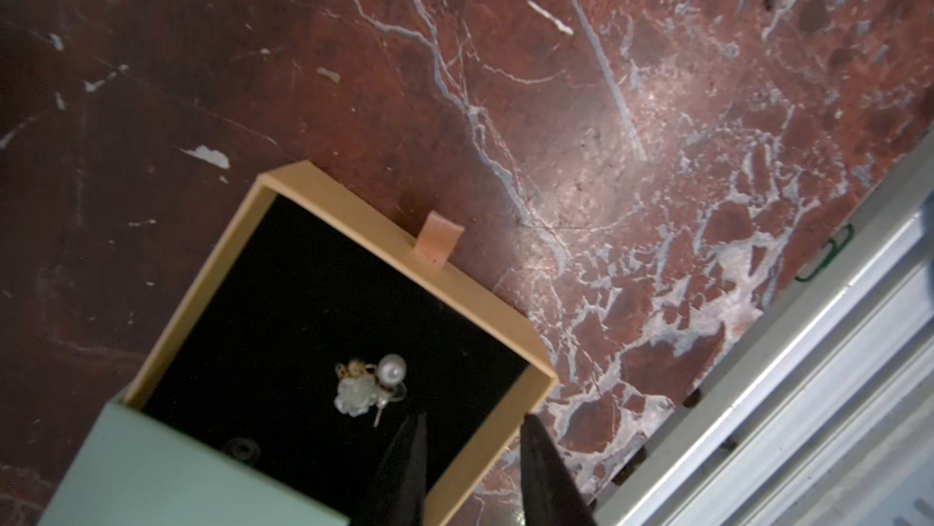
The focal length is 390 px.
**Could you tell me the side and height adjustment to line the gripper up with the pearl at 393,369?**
Left: 0.023 meters, up: 0.003 meters.

